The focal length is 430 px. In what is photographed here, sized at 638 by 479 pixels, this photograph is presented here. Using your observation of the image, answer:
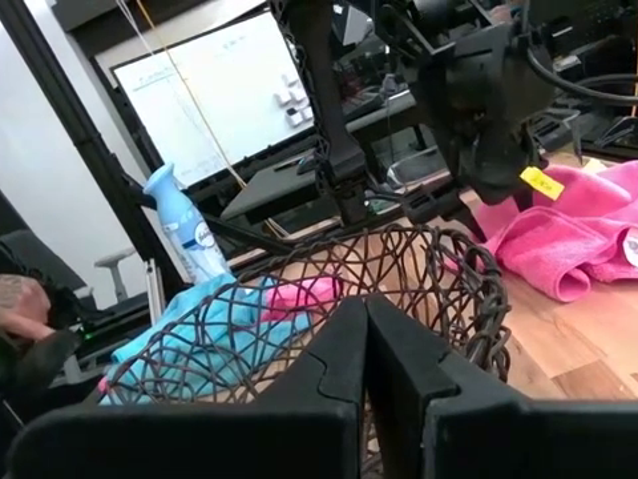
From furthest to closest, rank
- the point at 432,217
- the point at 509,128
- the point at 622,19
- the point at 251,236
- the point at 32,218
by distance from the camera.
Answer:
1. the point at 32,218
2. the point at 622,19
3. the point at 251,236
4. the point at 432,217
5. the point at 509,128

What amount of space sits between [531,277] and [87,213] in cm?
310.7

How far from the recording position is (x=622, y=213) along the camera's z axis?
404 millimetres

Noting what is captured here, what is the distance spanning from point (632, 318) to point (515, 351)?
0.297 ft

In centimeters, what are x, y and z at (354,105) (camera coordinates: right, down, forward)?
(10.5, -39.6, 127.8)

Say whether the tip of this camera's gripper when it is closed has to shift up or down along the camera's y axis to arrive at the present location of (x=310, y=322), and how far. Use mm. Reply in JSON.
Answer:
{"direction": "down", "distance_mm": 72}

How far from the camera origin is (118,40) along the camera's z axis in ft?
11.356

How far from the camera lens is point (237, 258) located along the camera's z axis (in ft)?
2.892

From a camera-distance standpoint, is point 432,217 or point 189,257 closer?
point 432,217

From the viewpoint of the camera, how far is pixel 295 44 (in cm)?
58.5

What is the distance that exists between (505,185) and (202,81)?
3.418 metres

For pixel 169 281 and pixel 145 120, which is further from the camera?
pixel 145 120

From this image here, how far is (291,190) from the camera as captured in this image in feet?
3.863

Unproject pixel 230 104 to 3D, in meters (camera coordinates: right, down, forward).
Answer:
(-0.711, -1.084, 3.474)

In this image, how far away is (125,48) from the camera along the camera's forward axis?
3.412m

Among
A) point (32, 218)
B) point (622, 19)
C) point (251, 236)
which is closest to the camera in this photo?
point (251, 236)

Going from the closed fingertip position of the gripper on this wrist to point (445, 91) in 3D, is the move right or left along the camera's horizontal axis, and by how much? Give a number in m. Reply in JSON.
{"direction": "right", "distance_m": 0.100}

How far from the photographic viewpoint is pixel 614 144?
0.622 meters

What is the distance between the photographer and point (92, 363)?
85.1cm

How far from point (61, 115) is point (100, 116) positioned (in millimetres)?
3000

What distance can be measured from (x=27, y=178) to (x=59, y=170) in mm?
204

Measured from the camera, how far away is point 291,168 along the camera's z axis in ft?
4.769

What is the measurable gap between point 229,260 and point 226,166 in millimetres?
2807

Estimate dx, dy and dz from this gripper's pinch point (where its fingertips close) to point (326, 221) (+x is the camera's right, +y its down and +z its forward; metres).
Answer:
(0.004, -0.057, 0.818)

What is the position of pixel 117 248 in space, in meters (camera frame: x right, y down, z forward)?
(-1.397, 0.061, 2.995)

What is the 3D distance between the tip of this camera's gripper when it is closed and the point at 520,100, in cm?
30.1

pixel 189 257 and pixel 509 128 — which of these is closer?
pixel 509 128
